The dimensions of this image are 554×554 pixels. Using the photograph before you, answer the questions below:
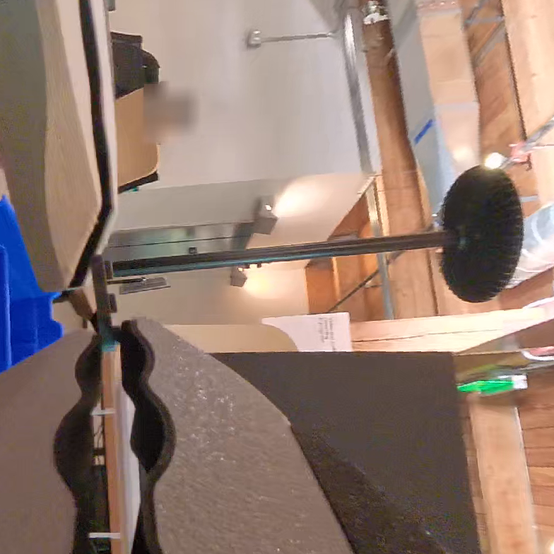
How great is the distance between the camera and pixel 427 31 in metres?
4.213

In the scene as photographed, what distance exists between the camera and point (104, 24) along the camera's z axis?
0.553 feet

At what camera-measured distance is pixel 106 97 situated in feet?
0.503

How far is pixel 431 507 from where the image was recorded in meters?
0.752

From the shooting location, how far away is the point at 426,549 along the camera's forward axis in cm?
7.7

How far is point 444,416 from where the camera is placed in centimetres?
80.3

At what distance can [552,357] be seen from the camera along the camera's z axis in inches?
130.21

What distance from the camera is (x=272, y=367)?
2.347 ft

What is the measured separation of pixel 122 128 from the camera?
245.5 cm
